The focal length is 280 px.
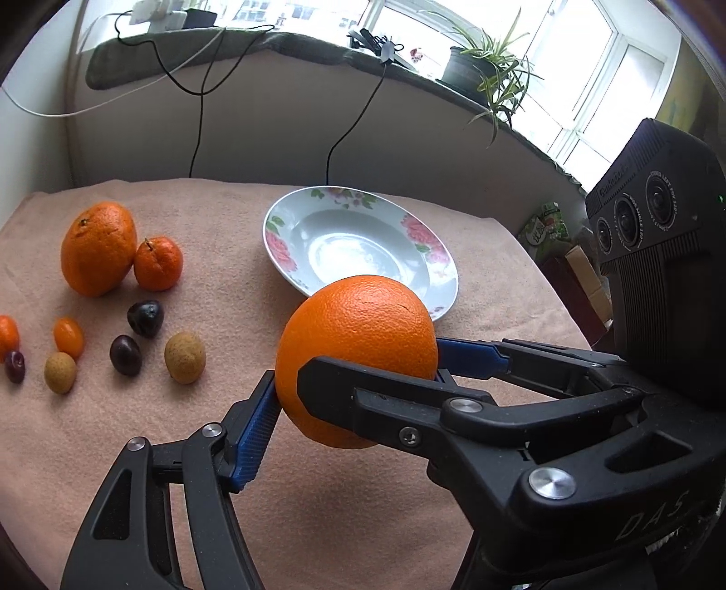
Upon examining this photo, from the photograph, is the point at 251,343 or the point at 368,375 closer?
the point at 368,375

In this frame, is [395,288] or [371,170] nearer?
[395,288]

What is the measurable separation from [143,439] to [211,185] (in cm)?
29.1

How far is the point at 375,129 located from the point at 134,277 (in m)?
0.426

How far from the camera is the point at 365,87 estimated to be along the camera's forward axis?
0.352 m

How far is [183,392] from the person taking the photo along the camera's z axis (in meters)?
0.136

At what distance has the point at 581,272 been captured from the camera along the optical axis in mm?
645

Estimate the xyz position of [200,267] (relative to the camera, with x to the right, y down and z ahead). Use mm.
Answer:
(-126, -28, 197)

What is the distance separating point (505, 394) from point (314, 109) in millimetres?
455

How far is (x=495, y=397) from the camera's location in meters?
0.209

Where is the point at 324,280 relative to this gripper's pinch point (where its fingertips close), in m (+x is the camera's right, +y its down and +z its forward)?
(-0.027, -0.052, 0.096)

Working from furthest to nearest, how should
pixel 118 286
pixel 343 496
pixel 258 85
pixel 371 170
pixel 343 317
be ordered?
1. pixel 371 170
2. pixel 258 85
3. pixel 118 286
4. pixel 343 496
5. pixel 343 317

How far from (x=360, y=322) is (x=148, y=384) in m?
0.142

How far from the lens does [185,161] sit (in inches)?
13.51

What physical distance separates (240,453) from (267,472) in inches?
3.14

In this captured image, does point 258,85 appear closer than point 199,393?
No

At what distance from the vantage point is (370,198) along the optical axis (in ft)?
0.964

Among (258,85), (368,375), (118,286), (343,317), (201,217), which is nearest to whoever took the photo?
(368,375)

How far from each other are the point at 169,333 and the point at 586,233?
1374mm

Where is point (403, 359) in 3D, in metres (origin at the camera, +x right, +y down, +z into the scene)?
(0.015, 0.019, 0.090)

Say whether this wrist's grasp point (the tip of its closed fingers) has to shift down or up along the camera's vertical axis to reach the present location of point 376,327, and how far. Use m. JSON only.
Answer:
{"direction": "up", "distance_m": 0.026}

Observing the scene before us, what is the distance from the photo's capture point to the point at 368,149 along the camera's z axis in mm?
444

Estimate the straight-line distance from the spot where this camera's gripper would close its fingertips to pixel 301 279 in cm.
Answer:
9.0

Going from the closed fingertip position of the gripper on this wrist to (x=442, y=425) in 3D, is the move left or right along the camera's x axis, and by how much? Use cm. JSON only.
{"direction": "right", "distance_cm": 1.8}

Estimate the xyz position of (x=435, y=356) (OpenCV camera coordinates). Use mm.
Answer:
(29, 20, 102)

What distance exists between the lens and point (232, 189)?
273 mm

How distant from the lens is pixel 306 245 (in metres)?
0.242
